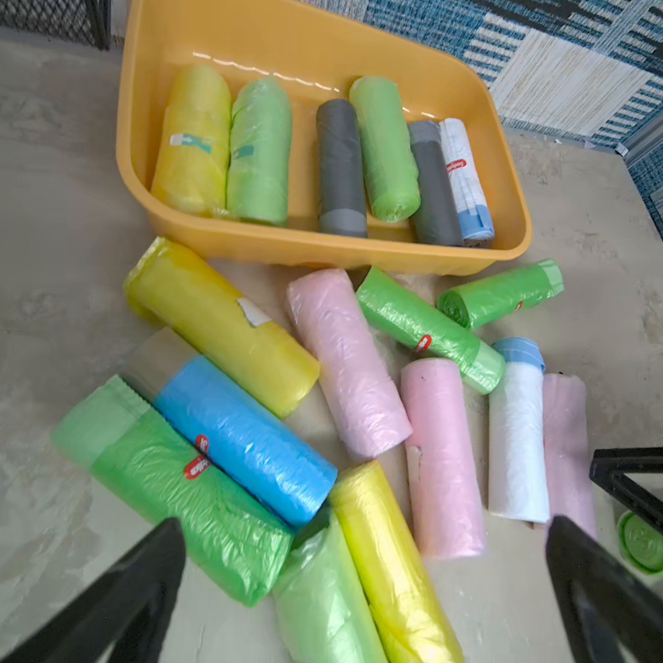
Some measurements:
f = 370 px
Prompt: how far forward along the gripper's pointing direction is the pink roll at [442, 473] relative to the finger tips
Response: 0.130 m

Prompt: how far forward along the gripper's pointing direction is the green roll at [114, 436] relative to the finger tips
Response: 0.093 m

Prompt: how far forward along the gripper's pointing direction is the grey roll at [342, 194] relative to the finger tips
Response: 0.265 m

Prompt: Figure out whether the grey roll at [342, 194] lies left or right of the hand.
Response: left

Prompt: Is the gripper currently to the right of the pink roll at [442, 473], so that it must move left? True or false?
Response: false

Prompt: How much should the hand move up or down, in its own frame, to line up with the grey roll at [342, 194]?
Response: 0.036 m up

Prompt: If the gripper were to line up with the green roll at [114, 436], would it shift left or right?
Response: left

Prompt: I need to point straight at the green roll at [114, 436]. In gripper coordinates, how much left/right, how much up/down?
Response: 0.138 m to the left and 0.056 m down

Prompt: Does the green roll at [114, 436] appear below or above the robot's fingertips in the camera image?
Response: above

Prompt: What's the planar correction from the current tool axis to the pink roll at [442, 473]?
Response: 0.054 m to the right and 0.123 m down

